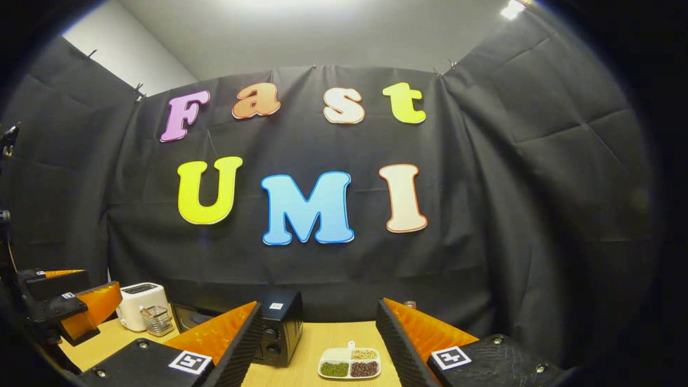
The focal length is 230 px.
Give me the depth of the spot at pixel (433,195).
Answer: The spot at pixel (433,195) sits about 83.5 centimeters away.
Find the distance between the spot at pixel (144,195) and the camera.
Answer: Roughly 76.1 centimeters from the viewpoint.
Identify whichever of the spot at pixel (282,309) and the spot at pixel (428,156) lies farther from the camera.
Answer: I'd go with the spot at pixel (428,156).
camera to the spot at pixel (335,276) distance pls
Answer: I'd say 74.7 centimeters.
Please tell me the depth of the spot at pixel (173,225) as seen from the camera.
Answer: About 74.9 centimeters from the camera.
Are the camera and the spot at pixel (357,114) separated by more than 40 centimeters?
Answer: Yes.
